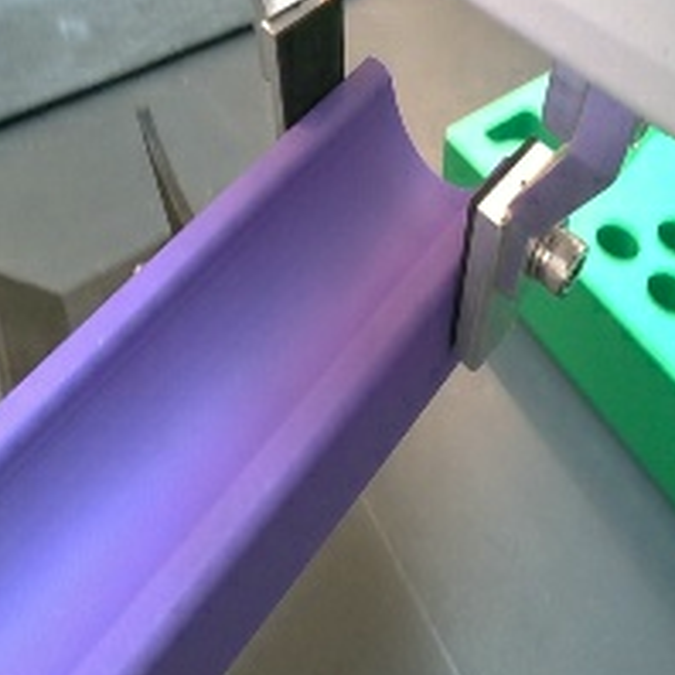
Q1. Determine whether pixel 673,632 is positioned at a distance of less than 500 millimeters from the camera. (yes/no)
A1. Yes.

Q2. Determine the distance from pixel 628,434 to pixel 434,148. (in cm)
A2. 20.5

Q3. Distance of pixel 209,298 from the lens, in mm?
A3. 141

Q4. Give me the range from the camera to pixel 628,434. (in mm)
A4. 253

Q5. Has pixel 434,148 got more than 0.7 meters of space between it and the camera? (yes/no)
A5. No.

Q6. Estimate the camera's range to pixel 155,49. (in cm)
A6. 45.1

